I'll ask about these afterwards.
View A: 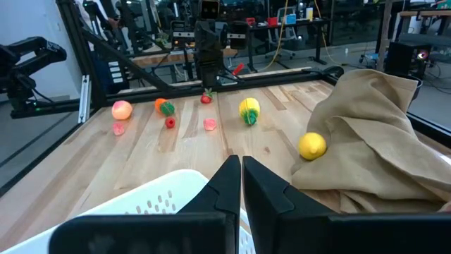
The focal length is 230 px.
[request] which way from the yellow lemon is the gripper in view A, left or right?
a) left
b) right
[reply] a)
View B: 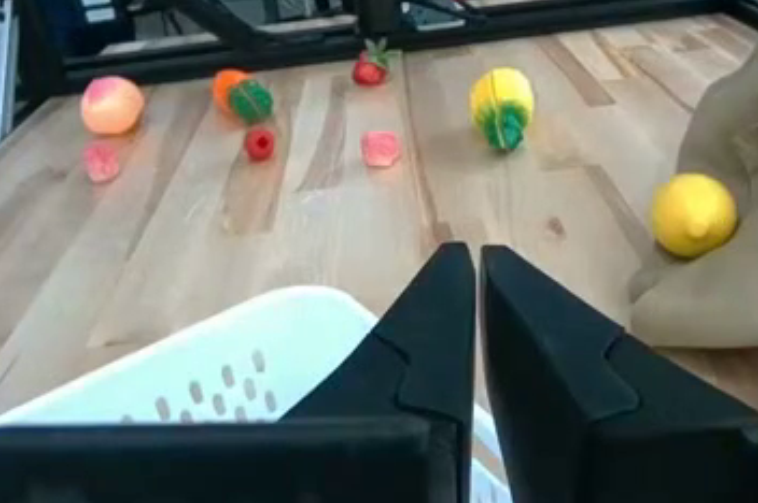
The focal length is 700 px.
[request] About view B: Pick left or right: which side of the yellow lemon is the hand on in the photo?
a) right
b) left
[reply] b)
